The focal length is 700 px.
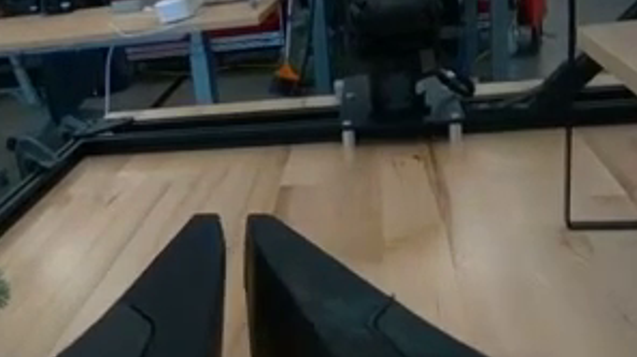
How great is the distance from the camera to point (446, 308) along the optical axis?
1.476 ft

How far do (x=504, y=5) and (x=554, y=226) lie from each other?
287.3 cm

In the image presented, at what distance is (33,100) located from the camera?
3.553m

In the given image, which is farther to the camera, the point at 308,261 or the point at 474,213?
the point at 474,213

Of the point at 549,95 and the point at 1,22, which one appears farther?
the point at 1,22

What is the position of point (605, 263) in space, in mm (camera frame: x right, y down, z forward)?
(176, 52, 484)

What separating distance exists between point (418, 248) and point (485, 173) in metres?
0.142

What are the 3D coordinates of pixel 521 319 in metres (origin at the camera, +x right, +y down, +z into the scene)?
(0.114, 0.080, 0.437)

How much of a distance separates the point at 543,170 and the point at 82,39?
2.089 m

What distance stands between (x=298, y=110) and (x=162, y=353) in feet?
2.481

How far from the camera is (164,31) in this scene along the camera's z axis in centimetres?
242.2

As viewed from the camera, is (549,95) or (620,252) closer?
(620,252)

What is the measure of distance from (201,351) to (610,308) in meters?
0.418

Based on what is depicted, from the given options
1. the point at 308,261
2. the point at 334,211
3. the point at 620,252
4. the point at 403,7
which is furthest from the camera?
the point at 403,7

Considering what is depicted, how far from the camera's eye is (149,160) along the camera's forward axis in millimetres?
737

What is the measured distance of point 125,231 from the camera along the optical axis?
0.584 metres

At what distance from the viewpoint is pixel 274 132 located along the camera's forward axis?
2.492 feet

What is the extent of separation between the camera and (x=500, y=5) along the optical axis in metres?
3.221

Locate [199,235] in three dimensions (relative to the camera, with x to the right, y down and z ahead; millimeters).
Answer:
(-16, 8, 93)

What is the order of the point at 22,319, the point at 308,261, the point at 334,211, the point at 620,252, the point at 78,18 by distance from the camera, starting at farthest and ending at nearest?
the point at 78,18 → the point at 334,211 → the point at 620,252 → the point at 22,319 → the point at 308,261

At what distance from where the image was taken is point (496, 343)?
0.417 metres

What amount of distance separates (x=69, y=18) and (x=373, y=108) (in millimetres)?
2481

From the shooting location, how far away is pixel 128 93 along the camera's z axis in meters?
3.632
